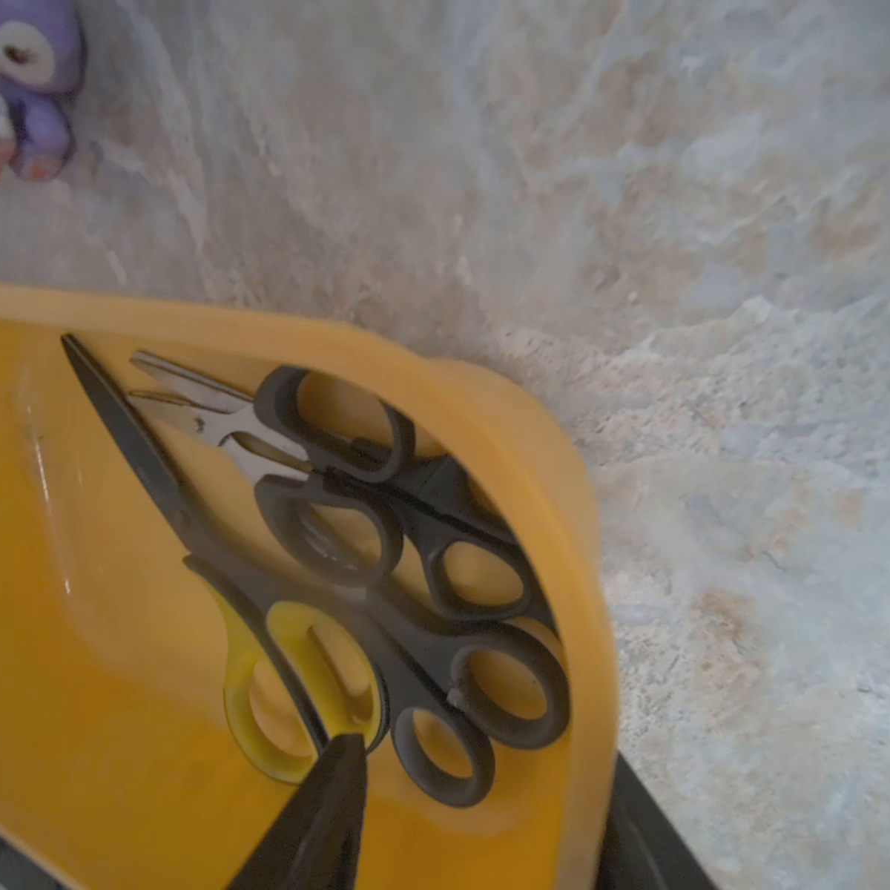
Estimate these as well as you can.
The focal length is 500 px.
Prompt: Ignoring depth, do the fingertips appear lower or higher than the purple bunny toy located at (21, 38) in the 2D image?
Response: Lower.

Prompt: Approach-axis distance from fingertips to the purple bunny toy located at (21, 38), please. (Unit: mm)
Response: About 102 millimetres.

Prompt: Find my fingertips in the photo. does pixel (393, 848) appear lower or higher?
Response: Lower.

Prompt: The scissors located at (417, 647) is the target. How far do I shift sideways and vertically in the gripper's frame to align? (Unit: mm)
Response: 16 millimetres to the left, 24 millimetres down.

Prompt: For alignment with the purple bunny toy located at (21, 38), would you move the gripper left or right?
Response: Left.

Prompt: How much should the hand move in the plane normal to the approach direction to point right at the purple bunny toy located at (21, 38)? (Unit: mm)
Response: 119 millimetres to the left, 124 millimetres up.

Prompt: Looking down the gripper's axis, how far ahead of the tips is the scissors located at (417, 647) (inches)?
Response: About 1.9 inches.

